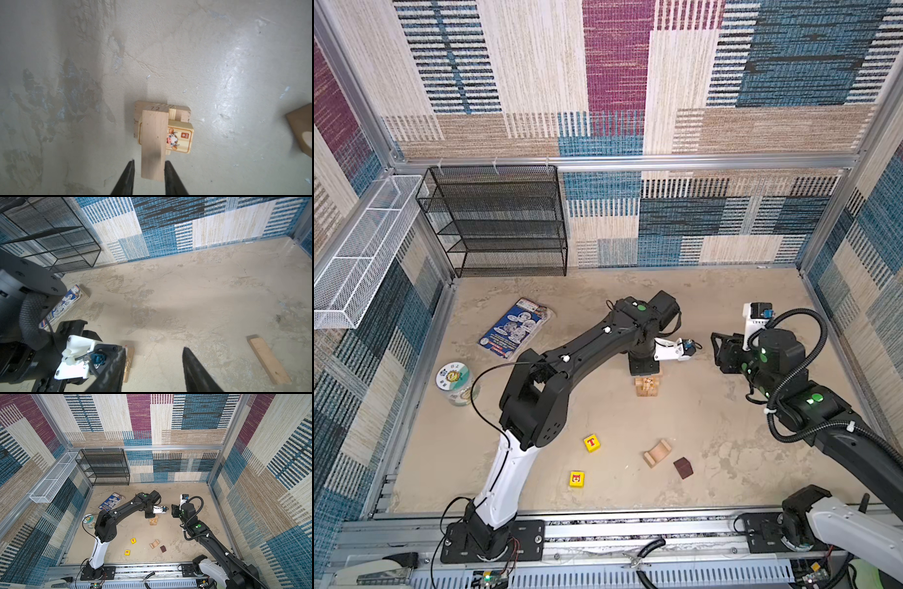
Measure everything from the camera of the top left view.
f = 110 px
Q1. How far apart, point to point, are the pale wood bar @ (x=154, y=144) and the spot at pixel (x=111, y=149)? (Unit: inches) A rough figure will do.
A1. 4 in

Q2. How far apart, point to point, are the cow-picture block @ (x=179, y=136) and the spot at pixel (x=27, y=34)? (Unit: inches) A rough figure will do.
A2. 10 in

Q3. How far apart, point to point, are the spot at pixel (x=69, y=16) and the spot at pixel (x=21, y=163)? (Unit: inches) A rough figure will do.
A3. 12 in

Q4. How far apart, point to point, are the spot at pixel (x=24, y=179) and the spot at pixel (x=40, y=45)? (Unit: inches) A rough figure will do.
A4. 11 in

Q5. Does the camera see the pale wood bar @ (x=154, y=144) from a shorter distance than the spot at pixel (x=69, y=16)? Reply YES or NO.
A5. YES

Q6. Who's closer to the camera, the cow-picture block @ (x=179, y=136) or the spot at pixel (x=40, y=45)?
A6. the cow-picture block @ (x=179, y=136)

